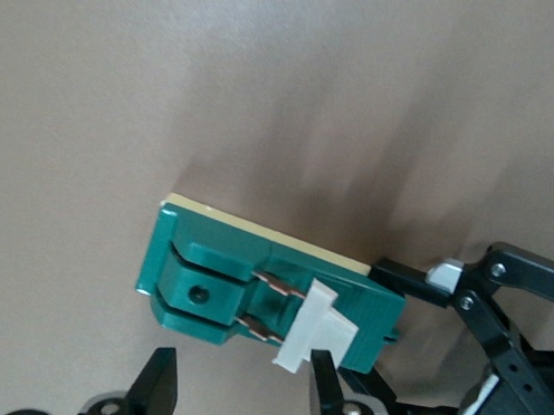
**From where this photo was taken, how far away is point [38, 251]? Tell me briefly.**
Depth: 21.5 cm.

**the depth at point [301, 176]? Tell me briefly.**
20.4 cm from the camera.

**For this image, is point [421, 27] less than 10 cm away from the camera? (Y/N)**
N.

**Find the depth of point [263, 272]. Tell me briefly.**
Approximately 17.9 cm.

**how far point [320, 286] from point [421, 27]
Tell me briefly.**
They're about 11.8 cm apart.

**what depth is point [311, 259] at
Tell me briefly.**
Point [311, 259] sits about 19.4 cm away.

